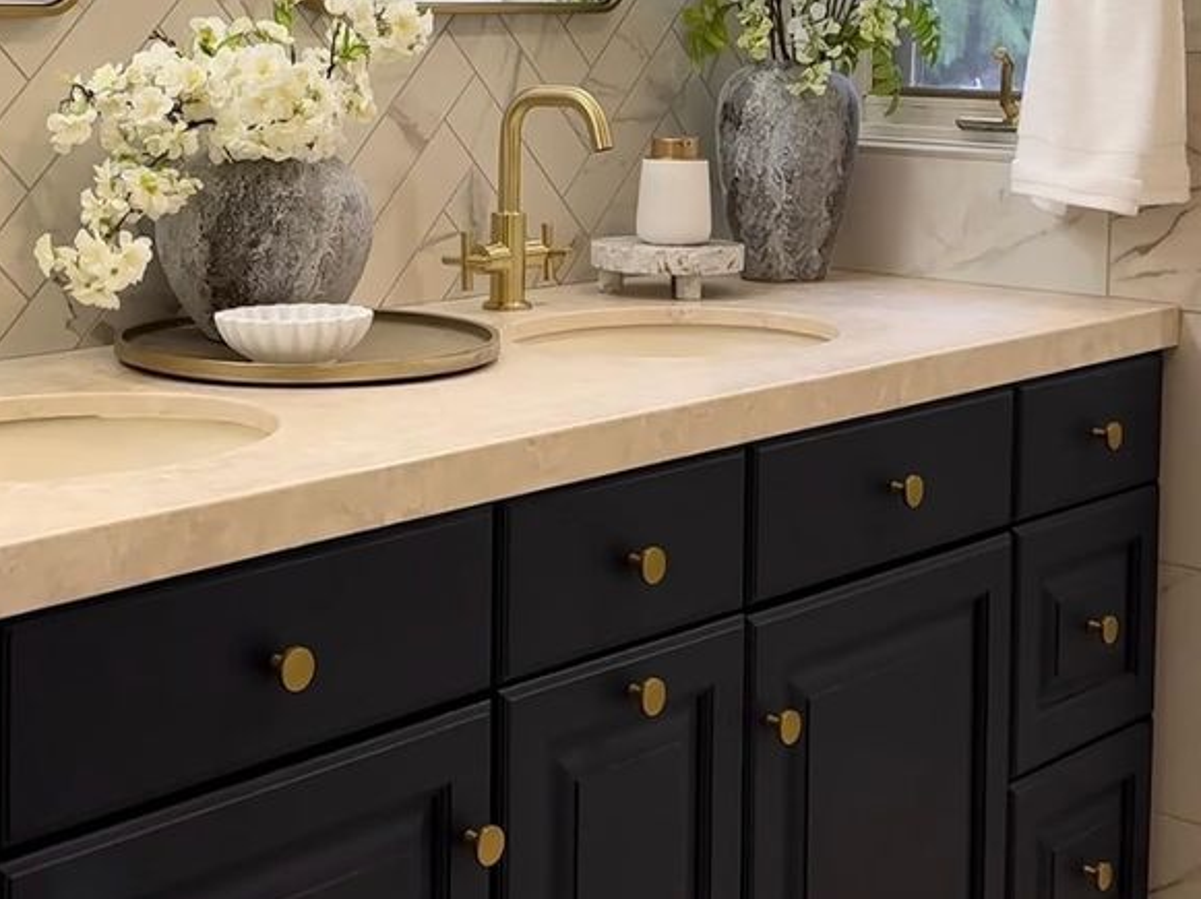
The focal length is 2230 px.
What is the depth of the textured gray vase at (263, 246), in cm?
212.1
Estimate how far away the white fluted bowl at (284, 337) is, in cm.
202.3
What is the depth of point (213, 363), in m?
2.086
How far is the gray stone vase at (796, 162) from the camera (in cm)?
270.5
